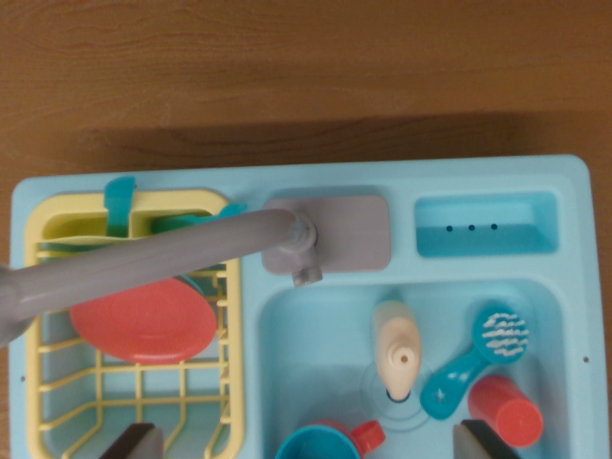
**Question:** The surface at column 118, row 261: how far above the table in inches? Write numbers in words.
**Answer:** Eleven inches

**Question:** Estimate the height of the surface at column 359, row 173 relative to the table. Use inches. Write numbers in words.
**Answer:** Four inches

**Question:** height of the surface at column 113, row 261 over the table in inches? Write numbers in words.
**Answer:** Eleven inches

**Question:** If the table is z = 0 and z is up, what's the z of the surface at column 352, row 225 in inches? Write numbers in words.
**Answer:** Five inches

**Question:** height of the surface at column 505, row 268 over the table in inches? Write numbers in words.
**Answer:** Four inches

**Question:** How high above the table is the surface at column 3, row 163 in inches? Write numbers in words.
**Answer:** Zero inches

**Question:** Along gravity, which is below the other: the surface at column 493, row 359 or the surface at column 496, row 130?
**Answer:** The surface at column 496, row 130

